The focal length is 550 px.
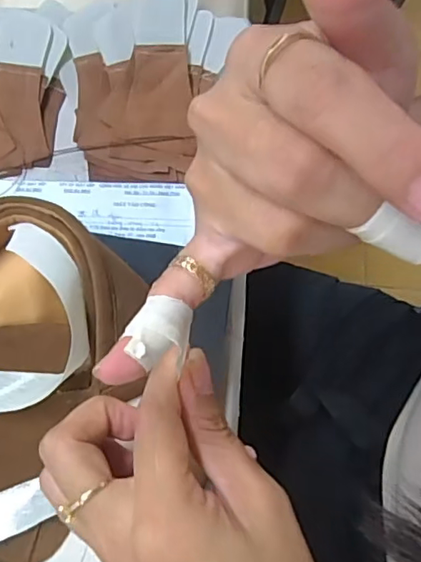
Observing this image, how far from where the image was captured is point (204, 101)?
0.181 meters

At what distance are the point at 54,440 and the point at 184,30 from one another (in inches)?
15.88

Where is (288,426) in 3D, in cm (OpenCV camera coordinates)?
(6.4, 13.0, 51.4)

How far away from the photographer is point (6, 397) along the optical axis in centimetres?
32.7

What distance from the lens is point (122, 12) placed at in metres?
0.481

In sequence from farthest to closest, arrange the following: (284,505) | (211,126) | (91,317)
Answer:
(91,317)
(284,505)
(211,126)

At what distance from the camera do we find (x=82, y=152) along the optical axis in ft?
1.476

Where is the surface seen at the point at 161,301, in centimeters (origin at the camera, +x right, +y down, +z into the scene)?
(-1.7, 0.7, 17.7)

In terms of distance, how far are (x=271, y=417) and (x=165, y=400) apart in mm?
334

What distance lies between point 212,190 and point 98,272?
0.170 meters

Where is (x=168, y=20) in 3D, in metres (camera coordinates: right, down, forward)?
(-0.040, -0.225, 0.483)

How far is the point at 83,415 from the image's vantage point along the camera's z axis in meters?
0.204

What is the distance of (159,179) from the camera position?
0.453m

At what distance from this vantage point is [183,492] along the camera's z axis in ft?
0.602

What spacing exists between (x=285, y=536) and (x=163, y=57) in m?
0.393

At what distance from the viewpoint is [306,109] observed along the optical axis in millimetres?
146

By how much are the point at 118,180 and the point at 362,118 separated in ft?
1.096

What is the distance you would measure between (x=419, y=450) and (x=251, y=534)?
0.218 m

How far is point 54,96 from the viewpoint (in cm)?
46.8

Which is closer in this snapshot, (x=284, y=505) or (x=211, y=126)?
(x=211, y=126)

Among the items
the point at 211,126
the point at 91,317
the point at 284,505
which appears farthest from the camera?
the point at 91,317

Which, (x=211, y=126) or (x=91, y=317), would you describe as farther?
(x=91, y=317)
